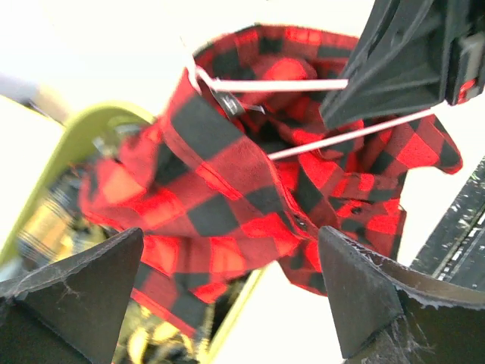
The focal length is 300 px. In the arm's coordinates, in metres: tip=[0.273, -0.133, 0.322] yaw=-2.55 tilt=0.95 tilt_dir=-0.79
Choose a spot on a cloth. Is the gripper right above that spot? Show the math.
Cloth: at (221, 211)
Where the gripper would land: (268, 224)
Gap right in the picture ≈ -0.040 m
Gap up in the picture ≈ 0.011 m
Picture right, in the arm's axes = (cos(yaw), sin(yaw)) = (cos(-2.55), sin(-2.55)) = (-0.830, -0.558)
Picture up, in the arm's axes = (-sin(yaw), cos(yaw)) = (0.558, -0.830)
Move = gap right × picture right + gap up × picture up = -0.040 × (-0.830, -0.558) + 0.011 × (0.558, -0.830) = (0.039, 0.013) m
Goal = tip + move = (0.273, -0.133) + (0.039, 0.013) = (0.312, -0.120) m
Length of the move = √(0.039² + 0.013²) = 0.041 m
Lined up (within 0.02 m)? 0.041 ≥ 0.02, so no
